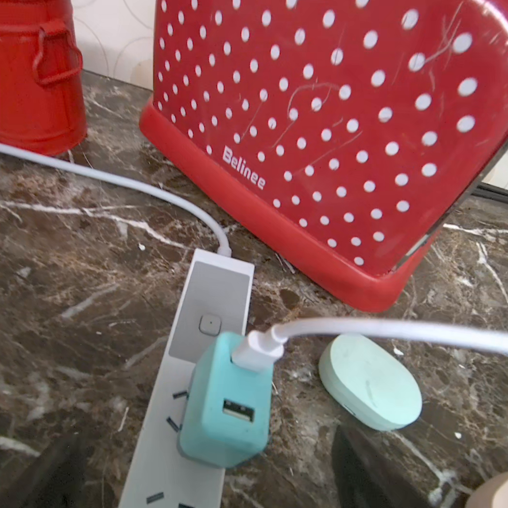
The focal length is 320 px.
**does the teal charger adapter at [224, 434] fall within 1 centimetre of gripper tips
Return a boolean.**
false

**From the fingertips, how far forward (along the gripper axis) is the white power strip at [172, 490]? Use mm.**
23

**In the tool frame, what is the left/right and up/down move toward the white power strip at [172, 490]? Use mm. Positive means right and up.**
(-16, -59)

